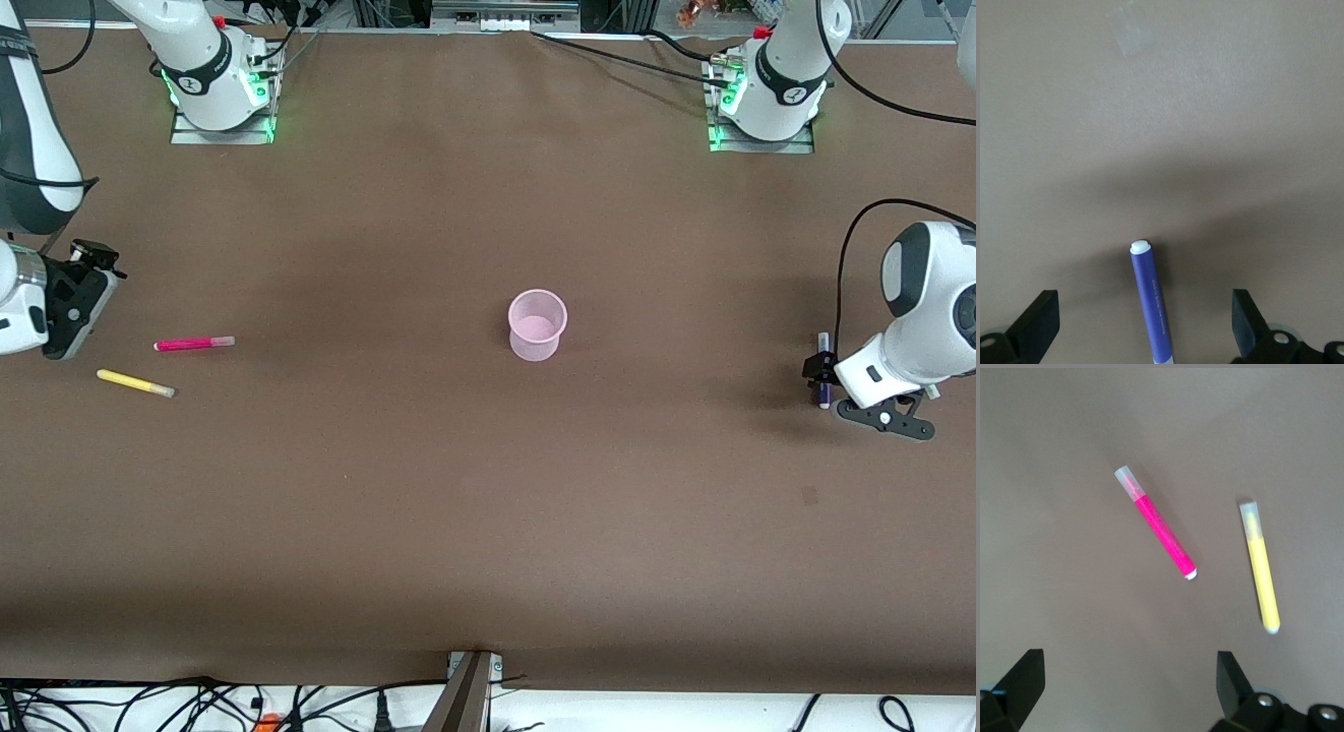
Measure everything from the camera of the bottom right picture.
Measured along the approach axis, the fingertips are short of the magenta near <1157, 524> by 14.4 cm.
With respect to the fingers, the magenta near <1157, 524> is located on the right.
